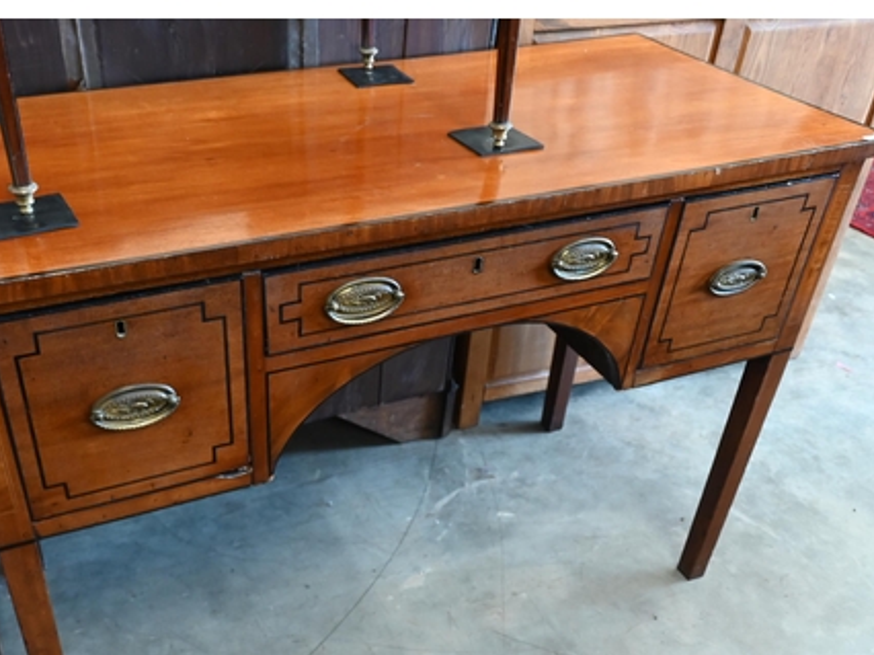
(1) Checking: how far is the mahogany dressing table from my camera right now? Use metres. Return JSON.
Solution: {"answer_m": 1.69}
(2) 0.2m: is the left side drawer near x=124, y=395 wider than that? Return JSON.
Solution: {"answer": true}
(3) I want to know how far the drawer near x=458, y=280 is from the mahogany dressing table near x=349, y=267. Use metres. Return JSON.
Solution: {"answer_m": 0.16}
(4) depth from camera for the drawer near x=458, y=280
Use metres. Return JSON.
Solution: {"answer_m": 1.78}
